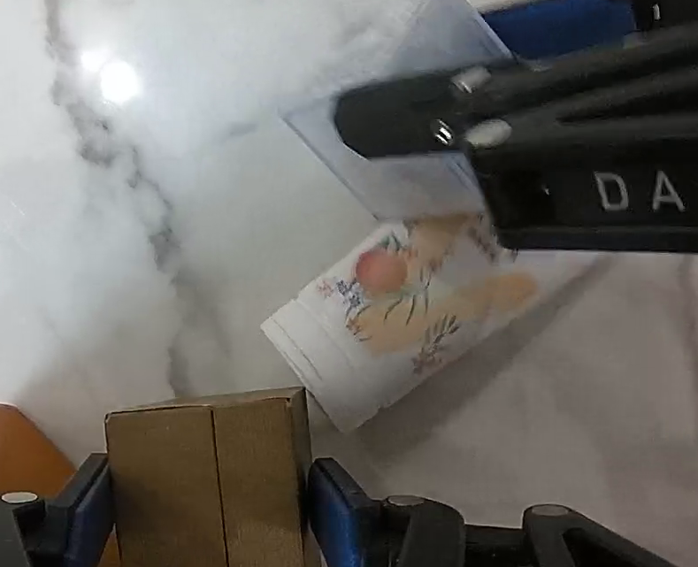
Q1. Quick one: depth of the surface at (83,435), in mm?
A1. 219

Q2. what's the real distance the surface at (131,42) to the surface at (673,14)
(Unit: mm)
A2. 200

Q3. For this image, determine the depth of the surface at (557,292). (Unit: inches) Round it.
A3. 8

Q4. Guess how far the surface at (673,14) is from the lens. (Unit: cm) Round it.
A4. 15

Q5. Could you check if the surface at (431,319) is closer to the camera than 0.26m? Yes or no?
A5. yes

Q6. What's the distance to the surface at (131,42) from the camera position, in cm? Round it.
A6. 24

